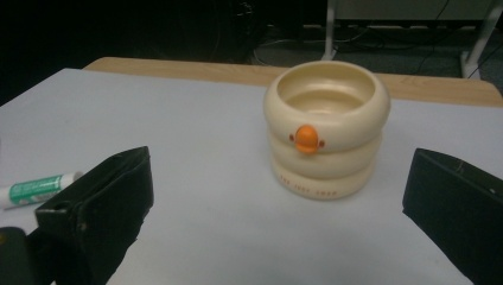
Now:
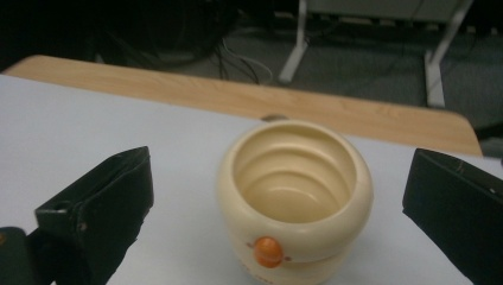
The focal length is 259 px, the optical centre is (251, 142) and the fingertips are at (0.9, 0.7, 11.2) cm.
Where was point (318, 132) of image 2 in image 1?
[345, 69]
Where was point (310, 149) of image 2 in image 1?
[338, 89]
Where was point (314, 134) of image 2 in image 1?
[343, 74]
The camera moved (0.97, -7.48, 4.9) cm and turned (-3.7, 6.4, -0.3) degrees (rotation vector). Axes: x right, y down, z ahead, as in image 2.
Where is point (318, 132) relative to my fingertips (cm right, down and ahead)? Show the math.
Match in image 1: (345, 69)
Lens distortion: small
Without the rotation = (345, 69) rotated by (3.7, -6.4, 0.3) degrees = (315, 54)
Disparity in y = 54 − 132 = -78 px
Pixels from centre = 54 − 142 = -88 px
Depth = (focal length × move down − pixels from centre × move ahead) / disparity = (259 × (-7.48) − (-88) × 4.9) / (-78) = (-1937.32 − (-431.2)) / (-78) = -1506.12 / (-78) = 19.3 cm
Right of the camera = (x − centre x) × depth / focal length = (318 − 251) × 19.3 / 259 = 5.0 cm
Down from the camera = (y − centre y) × depth / focal length = (132 − 142) × 19.3 / 259 = -0.7 cm
From the fingertips = (right, down, depth) − fingertips = (5.0, -0.7, 19.3) − (0.9, 0.7, 11.2) = (4.1, -1.4, 8.1) cm
Between the fingers? no
